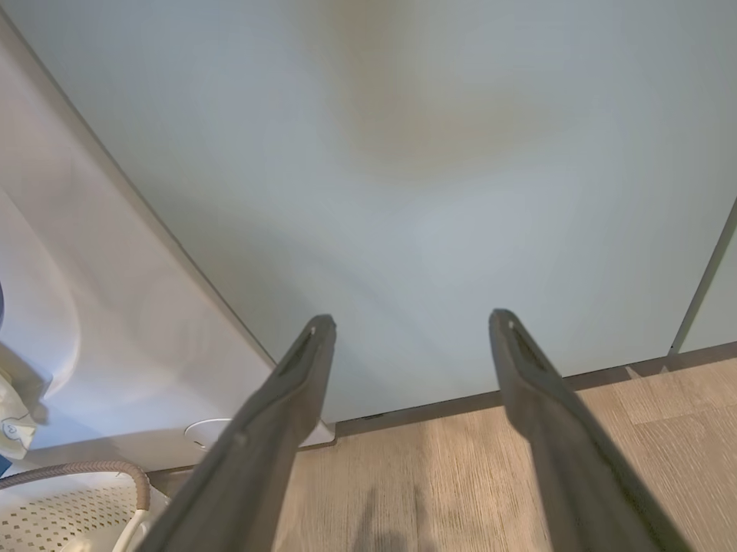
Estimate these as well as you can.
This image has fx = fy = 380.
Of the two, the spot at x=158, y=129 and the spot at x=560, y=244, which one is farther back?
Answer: The spot at x=560, y=244, I'd say.
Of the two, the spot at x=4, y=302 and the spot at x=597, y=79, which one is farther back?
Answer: The spot at x=4, y=302, I'd say.
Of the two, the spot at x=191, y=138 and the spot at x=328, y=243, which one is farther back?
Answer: The spot at x=328, y=243, I'd say.
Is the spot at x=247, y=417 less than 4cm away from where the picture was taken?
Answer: no
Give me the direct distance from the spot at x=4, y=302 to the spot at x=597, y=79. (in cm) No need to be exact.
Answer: Roughly 49cm in a straight line.
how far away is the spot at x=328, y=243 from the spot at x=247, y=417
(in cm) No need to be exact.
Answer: It's about 21cm.
